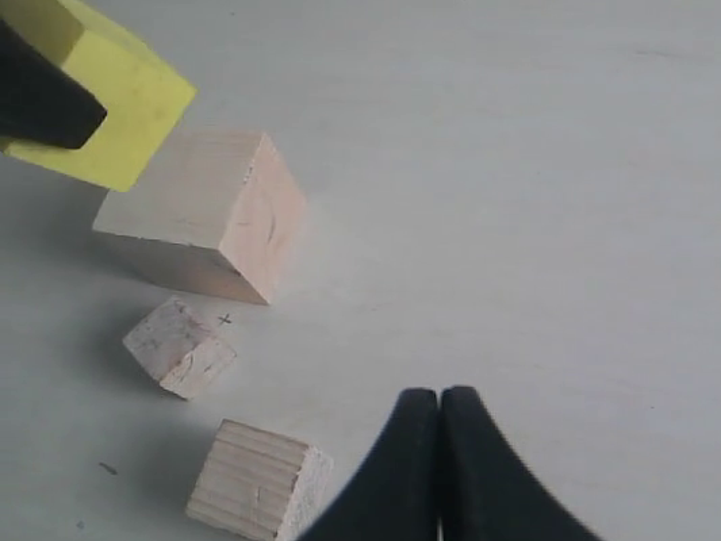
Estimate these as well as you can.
Out of the small block seen at column 263, row 480 and the big pale block seen at column 208, row 221, the TCP is closer to the small block.
Measured at the fingertips, my distance to the smallest cube seen at column 179, row 349 is 30cm.
